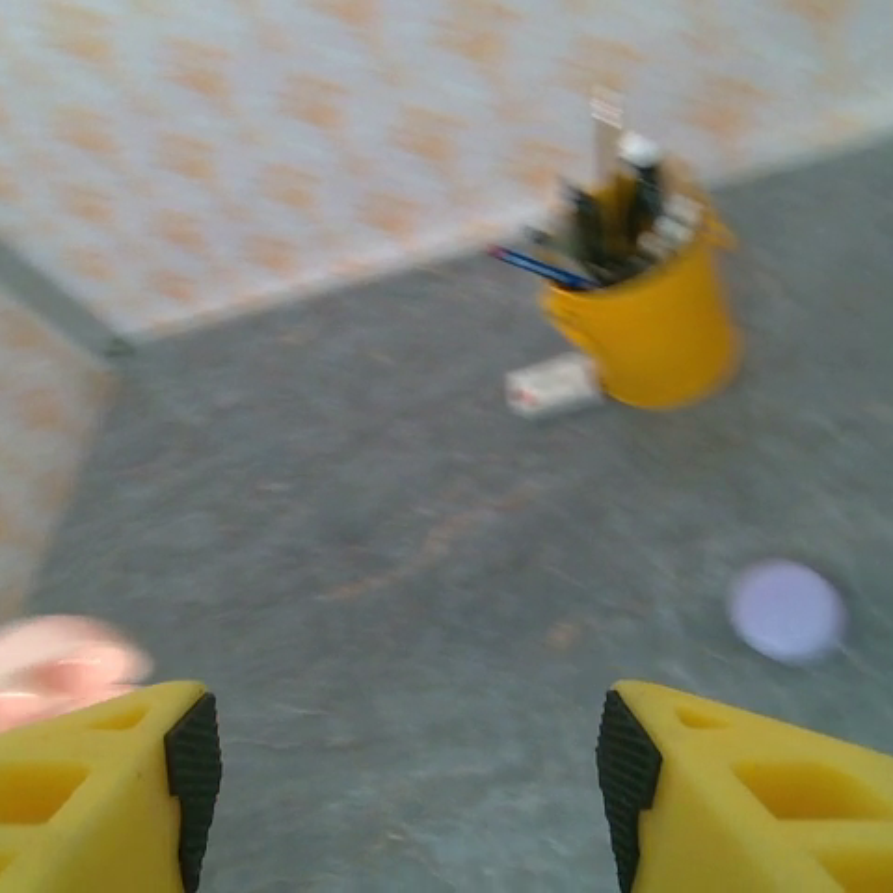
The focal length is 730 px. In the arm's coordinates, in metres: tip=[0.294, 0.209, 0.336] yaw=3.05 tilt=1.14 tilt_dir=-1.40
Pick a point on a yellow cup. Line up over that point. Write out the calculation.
Yellow cup: pixel (661, 335)
Going straight down, the gripper lands at: (769, 883)
Error right in the picture ~ 0.023 m, after correcting for the viewing angle (in raw pixels, the point is left of the landing spot)
Error up in the picture ~ 0.263 m
Picture right, in the arm's axes = (cos(yaw), sin(yaw)) = (cos(3.05), sin(3.05)) = (-0.996, 0.091)
Picture up, in the arm's axes = (-sin(yaw), cos(yaw)) = (-0.091, -0.996)
Move = error right * picture right + error up * picture up = 0.023 * (-0.996, 0.091) + 0.263 * (-0.091, -0.996) = (-0.047, -0.260) m
New position = tip + move = (0.294, 0.209) + (-0.047, -0.260) = (0.247, -0.051) m
Length of the move = sqrt((-0.047)**2 + (-0.260)**2) = 0.264 m
Lined up to begin with (within 0.02 m)? 0.264 >= 0.02, so no
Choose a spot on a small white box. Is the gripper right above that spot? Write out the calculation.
Small white box: pixel (557, 386)
Going straight down, the gripper lands at: (769, 883)
Error right in the picture ~ -0.055 m
Error up in the picture ~ 0.296 m
Picture right, in the arm's axes = (cos(yaw), sin(yaw)) = (cos(3.05), sin(3.05)) = (-0.996, 0.091)
Picture up, in the arm's axes = (-sin(yaw), cos(yaw)) = (-0.091, -0.996)
Move = error right * picture right + error up * picture up = -0.055 * (-0.996, 0.091) + 0.296 * (-0.091, -0.996) = (0.028, -0.300) m
New position = tip + move = (0.294, 0.209) + (0.028, -0.300) = (0.322, -0.091) m
Length of the move = sqrt(0.028**2 + (-0.300)**2) = 0.301 m
Lined up (within 0.02 m)? 0.301 >= 0.02, so no
